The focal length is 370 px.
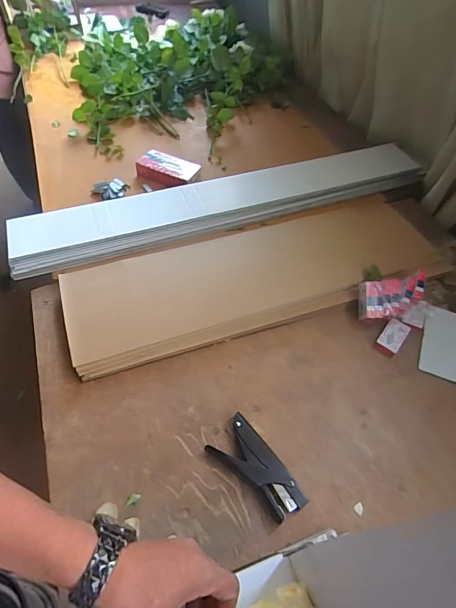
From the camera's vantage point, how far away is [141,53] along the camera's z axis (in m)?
1.247

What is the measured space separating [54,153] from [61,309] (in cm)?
52.5

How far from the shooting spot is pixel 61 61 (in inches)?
49.47

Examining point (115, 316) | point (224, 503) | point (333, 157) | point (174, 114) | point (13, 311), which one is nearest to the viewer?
point (224, 503)

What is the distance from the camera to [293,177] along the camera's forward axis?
931 millimetres

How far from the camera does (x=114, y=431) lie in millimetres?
561

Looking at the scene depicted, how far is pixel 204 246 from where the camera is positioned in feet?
2.555

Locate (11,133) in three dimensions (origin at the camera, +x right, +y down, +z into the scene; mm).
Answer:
(-802, -630, 1378)

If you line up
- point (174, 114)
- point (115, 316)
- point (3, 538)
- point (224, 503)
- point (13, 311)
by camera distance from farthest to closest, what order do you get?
point (13, 311) > point (174, 114) > point (115, 316) > point (224, 503) > point (3, 538)

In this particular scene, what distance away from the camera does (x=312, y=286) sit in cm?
72.5

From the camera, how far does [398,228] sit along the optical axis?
85.3cm

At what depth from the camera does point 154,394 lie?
0.600m

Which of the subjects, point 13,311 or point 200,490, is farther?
point 13,311

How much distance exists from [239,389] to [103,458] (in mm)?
228

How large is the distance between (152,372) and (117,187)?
0.509 meters

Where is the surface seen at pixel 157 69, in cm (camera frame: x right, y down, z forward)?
(-22.1, -73.0, 116.1)

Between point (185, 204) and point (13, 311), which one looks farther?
point (13, 311)

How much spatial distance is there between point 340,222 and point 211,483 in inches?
23.80

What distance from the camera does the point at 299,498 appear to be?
50.4 centimetres

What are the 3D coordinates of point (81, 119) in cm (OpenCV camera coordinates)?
(-40.8, -51.3, 103.7)

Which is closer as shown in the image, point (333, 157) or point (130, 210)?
point (130, 210)

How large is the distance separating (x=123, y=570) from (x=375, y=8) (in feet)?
4.228

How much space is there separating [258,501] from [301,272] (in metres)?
0.416
